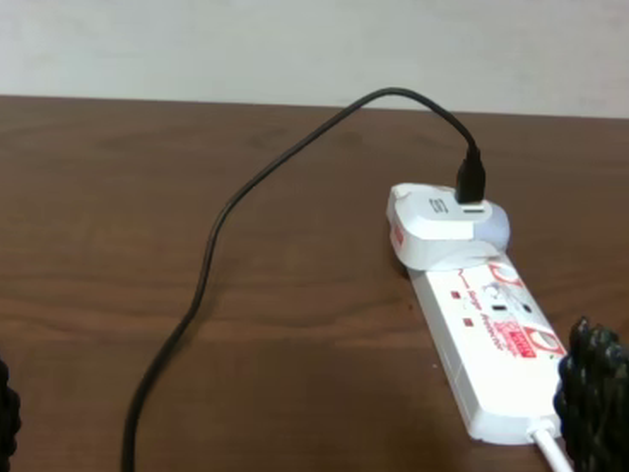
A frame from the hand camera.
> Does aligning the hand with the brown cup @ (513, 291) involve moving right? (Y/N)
not in this picture
> Need depth of the white adapter @ (443, 219) from the camera. Give it in centimeters.
33.3 centimeters
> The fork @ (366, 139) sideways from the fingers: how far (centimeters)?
no fork in view
